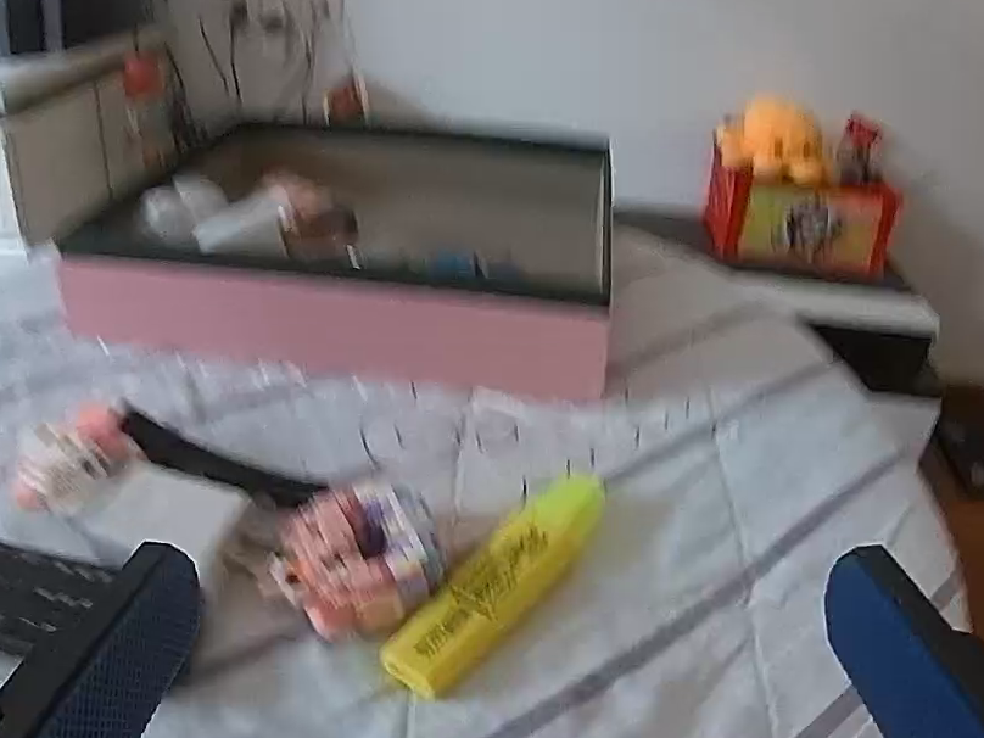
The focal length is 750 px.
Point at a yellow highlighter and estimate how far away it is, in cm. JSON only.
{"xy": [524, 558], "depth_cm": 23.9}
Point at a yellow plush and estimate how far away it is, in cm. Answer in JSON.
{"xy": [775, 140], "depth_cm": 118.8}
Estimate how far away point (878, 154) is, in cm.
135.9
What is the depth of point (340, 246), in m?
0.413
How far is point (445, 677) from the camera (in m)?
0.204
